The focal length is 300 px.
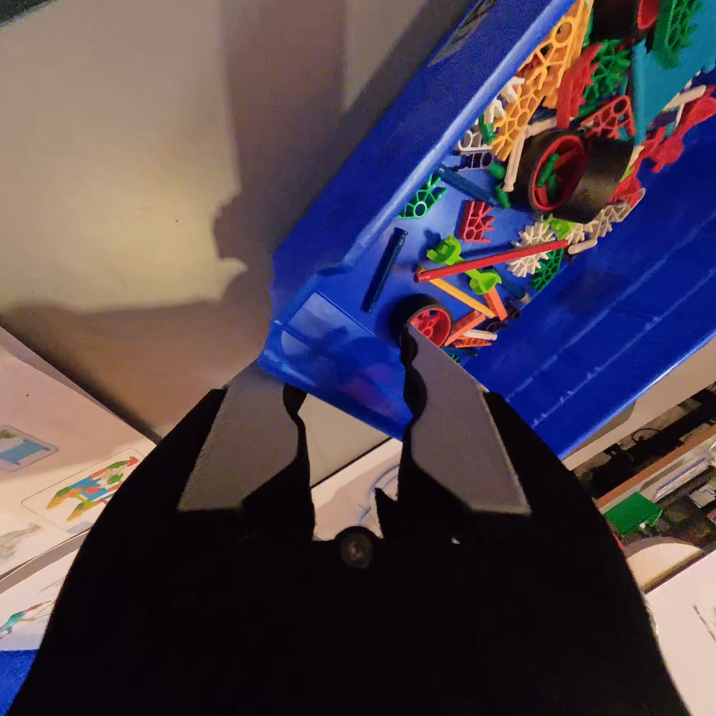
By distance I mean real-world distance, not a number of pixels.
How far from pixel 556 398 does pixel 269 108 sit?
0.774ft

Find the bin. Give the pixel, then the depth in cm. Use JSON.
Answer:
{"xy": [604, 372], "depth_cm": 19.7}

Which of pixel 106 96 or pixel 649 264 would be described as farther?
pixel 649 264

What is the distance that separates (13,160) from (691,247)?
14.12 inches

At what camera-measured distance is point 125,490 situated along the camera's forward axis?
64 millimetres

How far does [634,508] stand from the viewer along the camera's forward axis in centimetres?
137.8

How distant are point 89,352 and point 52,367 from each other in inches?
0.69

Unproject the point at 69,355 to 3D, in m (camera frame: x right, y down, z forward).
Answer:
(-0.150, -0.001, 0.156)

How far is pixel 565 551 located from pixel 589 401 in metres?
0.18

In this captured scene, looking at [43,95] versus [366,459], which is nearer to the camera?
[43,95]

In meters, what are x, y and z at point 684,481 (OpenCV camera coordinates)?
(1.854, 0.701, 1.708)

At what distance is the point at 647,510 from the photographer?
4.427 feet

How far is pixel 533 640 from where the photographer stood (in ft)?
0.14

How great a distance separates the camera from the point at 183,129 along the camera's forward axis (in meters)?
0.12

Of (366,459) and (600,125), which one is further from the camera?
(366,459)

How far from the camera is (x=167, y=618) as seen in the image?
4.3cm

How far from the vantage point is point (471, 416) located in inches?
3.31

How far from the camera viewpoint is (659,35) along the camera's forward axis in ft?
0.49
